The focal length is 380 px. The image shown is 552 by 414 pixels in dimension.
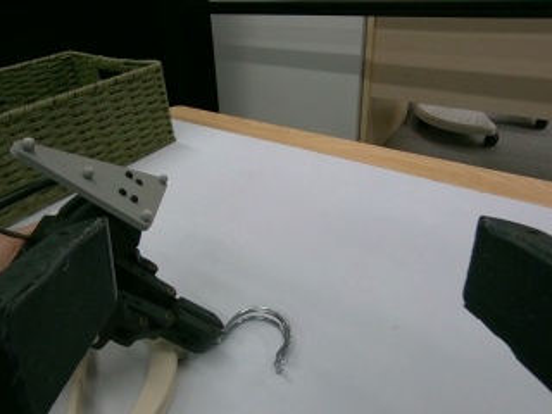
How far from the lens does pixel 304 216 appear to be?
40.3 cm

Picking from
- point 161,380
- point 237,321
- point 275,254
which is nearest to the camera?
point 161,380

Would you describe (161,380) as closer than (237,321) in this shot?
Yes

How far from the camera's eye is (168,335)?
24.9 cm

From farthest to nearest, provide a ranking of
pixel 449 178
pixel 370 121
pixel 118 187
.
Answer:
pixel 370 121 > pixel 449 178 > pixel 118 187

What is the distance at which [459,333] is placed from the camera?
0.28 metres

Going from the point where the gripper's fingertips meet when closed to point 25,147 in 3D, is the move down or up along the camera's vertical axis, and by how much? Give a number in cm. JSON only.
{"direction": "up", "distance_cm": 3.5}

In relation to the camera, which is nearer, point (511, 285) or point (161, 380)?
point (511, 285)

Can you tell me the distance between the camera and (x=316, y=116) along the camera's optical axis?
1689mm

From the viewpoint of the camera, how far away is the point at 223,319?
29.5 centimetres

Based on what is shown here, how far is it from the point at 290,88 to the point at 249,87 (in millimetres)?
224

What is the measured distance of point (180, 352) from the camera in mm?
266

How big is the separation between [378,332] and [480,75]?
4.305 ft

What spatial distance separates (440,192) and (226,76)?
5.199 feet

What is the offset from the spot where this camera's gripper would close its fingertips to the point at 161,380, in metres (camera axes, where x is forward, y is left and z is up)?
(0.136, 0.080, -0.111)

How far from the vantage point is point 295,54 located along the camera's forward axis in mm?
1584

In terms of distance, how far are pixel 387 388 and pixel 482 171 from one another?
34.9 cm

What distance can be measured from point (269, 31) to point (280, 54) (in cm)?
10.1

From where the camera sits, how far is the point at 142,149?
20.88 inches

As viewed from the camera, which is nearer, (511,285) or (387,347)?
(511,285)

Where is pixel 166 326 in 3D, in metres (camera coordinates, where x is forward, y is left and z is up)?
(0.239, 0.071, -0.078)

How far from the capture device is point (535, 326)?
0.08 m

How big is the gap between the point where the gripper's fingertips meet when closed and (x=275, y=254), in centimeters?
24.6

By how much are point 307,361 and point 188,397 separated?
84 millimetres

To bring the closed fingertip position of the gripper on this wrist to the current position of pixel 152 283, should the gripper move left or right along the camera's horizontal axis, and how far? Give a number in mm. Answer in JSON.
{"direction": "left", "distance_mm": 90}

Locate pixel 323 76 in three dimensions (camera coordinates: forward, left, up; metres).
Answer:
(1.574, -0.196, 0.543)

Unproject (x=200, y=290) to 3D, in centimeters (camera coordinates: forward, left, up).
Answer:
(32.1, 6.5, -7.2)
